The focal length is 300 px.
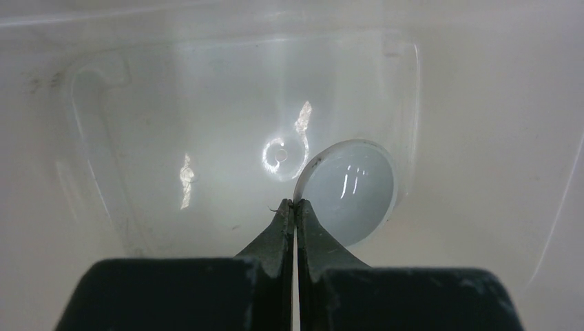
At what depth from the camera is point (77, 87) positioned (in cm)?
18.8

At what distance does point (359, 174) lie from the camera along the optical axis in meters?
0.157

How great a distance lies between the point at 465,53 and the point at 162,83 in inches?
8.66

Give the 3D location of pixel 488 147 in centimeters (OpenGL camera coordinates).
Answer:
(14.9, 1.4, -22.9)

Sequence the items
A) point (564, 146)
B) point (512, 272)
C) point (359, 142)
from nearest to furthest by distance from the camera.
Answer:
point (359, 142)
point (564, 146)
point (512, 272)

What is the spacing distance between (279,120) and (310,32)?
7.0 cm

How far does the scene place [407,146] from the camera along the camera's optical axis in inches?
11.75

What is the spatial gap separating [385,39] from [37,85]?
244 mm

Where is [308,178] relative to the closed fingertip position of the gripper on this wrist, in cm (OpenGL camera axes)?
(0.6, 1.2, -0.3)

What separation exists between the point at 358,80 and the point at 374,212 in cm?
13.2

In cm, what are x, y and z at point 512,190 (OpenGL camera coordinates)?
(16.0, -1.9, -21.8)

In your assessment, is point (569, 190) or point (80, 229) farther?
point (80, 229)

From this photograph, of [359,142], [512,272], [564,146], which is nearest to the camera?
[359,142]

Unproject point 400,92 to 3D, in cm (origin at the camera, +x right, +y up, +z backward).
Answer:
(9.4, 6.6, -27.0)

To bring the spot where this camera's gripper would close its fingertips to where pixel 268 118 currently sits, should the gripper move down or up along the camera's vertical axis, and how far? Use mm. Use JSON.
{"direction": "up", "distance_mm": 57}

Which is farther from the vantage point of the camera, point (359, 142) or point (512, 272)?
point (512, 272)

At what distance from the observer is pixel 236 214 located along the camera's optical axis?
10.22 inches

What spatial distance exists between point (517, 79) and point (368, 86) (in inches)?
4.18

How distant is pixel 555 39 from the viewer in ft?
0.555

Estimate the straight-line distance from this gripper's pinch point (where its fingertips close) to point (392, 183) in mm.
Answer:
54

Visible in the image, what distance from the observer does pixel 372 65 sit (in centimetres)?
25.2

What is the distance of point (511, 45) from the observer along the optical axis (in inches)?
7.48

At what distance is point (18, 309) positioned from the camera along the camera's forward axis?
0.225 metres

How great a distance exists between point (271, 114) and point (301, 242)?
16.2 centimetres

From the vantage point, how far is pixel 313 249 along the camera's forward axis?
3.26 inches

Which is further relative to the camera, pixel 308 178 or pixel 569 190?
pixel 569 190

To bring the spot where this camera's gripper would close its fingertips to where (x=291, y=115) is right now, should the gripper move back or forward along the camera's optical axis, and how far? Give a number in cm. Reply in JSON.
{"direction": "forward", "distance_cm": 9.5}
